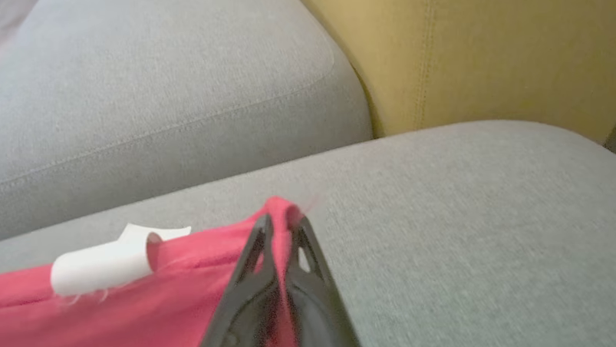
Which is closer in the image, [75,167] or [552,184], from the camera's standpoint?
[552,184]

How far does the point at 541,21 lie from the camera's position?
369 millimetres

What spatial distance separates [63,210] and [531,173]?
46.3 cm

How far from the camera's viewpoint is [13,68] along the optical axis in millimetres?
543

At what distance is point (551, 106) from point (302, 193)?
0.334 meters

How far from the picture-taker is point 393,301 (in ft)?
0.665

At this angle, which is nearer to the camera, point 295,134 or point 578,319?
point 578,319

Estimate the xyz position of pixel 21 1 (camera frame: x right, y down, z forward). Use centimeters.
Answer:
(-174.2, -104.9, 218.2)

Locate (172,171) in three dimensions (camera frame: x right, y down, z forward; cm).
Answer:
(-15.7, -0.2, 42.9)

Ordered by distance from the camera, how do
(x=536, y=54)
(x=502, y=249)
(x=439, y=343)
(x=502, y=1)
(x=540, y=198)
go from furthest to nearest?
(x=536, y=54)
(x=502, y=1)
(x=540, y=198)
(x=502, y=249)
(x=439, y=343)

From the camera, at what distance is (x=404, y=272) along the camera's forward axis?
8.50 inches

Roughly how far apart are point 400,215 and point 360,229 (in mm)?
29

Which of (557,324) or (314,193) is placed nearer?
(557,324)

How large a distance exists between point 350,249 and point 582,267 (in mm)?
125

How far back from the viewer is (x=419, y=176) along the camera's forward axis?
11.04 inches

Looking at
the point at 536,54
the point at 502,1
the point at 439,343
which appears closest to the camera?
the point at 439,343

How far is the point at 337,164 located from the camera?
0.308 metres

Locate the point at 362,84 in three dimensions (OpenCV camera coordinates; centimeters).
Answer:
(7.1, -11.6, 51.3)

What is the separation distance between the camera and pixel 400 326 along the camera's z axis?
192 millimetres

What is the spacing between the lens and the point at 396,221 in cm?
24.7

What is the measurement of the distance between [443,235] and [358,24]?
336 mm

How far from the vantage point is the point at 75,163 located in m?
0.410

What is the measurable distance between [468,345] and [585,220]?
0.391 ft
